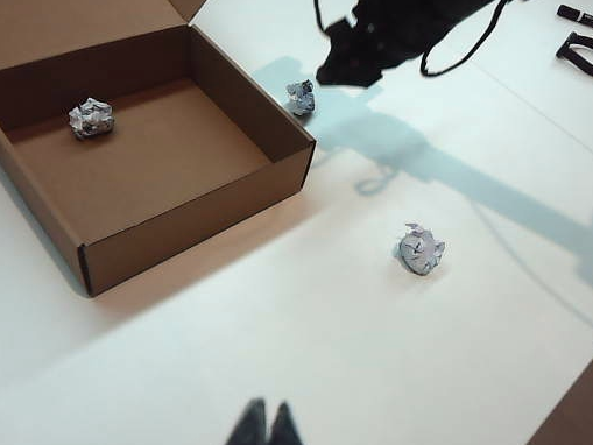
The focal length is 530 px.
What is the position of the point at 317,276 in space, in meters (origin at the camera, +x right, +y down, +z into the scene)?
(0.018, 0.045, 0.442)

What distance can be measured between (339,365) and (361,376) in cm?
1.8

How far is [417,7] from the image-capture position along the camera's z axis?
394mm

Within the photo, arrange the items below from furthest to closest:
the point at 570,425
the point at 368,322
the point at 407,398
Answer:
the point at 570,425, the point at 368,322, the point at 407,398

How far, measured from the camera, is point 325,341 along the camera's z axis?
0.407m

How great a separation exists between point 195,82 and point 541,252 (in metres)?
0.391

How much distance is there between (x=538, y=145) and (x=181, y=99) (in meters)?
0.409

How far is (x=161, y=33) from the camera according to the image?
50.6 cm

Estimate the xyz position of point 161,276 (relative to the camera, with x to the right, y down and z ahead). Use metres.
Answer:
(-0.104, 0.042, 0.416)

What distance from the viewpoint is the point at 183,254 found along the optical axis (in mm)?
433

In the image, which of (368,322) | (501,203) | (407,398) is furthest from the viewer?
(501,203)

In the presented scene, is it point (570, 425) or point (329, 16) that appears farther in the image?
point (570, 425)

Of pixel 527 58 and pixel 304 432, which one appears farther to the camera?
pixel 527 58

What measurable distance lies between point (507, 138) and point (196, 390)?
44.8 centimetres

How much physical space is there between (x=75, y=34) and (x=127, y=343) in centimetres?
28.2

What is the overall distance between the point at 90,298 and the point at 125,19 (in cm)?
27.1

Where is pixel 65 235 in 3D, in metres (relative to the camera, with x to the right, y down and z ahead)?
(-0.154, 0.009, 0.364)

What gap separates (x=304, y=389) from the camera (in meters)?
0.381

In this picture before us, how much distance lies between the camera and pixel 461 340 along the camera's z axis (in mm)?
428

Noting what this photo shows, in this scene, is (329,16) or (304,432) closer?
(304,432)

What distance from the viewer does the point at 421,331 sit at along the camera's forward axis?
1.401 ft

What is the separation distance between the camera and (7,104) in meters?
0.458

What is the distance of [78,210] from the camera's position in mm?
440
